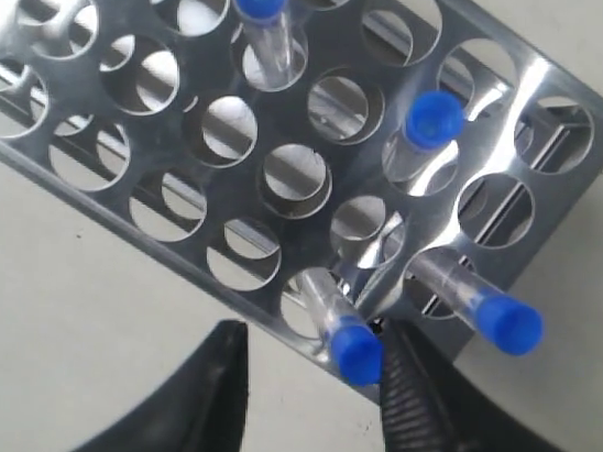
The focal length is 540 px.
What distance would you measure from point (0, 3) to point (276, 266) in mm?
103

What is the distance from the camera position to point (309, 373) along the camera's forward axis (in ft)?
0.833

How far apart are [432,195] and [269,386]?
14.1 cm

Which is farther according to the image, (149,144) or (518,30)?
(518,30)

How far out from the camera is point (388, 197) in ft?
0.506

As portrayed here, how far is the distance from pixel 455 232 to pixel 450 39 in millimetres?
54

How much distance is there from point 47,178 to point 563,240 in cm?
21.0

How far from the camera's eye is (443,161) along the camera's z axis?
155 millimetres

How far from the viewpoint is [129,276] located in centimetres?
24.7

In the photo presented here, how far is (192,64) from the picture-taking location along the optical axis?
0.150 meters

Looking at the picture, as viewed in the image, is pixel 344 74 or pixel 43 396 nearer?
pixel 344 74

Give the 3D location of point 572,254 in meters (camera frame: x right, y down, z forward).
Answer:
(0.123, 0.013, 0.245)

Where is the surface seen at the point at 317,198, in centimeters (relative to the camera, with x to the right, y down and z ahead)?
(0.5, -0.8, 16.1)

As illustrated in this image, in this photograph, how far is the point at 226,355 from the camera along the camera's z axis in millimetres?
98

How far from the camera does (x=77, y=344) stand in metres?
0.252

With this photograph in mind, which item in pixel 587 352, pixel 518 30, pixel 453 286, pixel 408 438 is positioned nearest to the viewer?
pixel 408 438

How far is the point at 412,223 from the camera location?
0.156 meters

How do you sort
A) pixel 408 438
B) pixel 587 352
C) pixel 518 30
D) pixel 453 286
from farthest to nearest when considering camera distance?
pixel 587 352 > pixel 518 30 > pixel 453 286 > pixel 408 438

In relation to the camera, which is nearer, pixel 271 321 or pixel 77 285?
pixel 271 321

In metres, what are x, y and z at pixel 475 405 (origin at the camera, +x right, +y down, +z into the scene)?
(0.027, 0.027, 0.083)

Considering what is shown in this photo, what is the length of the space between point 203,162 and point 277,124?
24 millimetres

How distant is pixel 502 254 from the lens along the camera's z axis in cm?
15.6

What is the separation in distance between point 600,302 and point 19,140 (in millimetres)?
243
